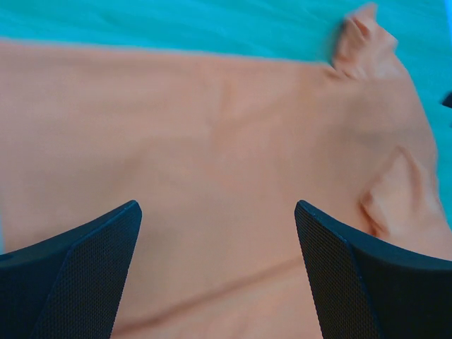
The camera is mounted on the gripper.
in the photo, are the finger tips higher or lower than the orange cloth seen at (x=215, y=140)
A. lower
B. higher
A
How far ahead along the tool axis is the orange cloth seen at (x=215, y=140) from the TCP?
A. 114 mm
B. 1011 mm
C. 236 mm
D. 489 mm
A
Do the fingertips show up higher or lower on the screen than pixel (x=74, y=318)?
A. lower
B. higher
B
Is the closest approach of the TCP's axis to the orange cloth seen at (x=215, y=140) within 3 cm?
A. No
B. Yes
A
